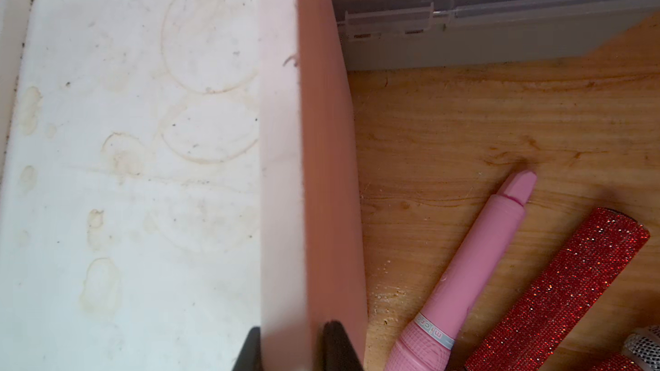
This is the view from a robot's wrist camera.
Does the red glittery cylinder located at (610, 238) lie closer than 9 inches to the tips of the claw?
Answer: no
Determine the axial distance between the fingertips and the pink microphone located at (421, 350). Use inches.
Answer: Around 4.7 inches forward.
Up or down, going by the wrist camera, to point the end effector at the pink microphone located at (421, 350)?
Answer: Go down.
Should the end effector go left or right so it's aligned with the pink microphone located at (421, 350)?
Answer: From what I can see, right.
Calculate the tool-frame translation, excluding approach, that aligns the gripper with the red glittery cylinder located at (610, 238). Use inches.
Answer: Move 10.4 inches right and 3.1 inches down.
